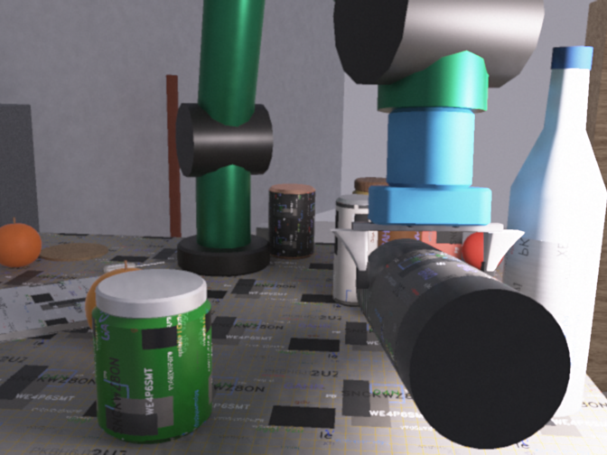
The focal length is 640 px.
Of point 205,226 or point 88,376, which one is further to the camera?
point 205,226

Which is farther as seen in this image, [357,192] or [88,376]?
[357,192]

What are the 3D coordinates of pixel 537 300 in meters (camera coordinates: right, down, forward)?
(0.190, 0.059, 0.516)

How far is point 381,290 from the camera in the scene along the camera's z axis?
45.4 centimetres

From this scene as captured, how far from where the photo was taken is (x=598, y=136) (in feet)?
7.219

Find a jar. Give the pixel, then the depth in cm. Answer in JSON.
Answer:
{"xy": [152, 355], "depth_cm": 46.5}

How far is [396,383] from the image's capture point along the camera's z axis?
23.25 inches

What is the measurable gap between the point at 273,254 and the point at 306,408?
19.11 inches

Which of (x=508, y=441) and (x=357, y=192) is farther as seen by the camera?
(x=357, y=192)

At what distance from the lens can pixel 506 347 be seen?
0.338 m

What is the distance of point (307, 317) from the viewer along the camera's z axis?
2.480ft

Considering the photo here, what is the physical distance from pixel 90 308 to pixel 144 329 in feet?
0.676

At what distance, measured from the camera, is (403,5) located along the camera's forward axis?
40.8 cm

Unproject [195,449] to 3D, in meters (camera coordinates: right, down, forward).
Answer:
(-0.080, 0.165, 0.480)

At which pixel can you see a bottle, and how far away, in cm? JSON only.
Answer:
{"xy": [465, 345], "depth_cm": 33.6}

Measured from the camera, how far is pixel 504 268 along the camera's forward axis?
547 mm

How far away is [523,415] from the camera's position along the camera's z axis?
1.121 ft

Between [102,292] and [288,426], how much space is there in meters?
0.179

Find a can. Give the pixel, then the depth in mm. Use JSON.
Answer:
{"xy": [291, 220], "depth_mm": 988}

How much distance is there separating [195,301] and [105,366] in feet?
0.265

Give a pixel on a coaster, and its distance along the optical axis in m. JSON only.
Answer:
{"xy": [73, 252], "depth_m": 1.010}
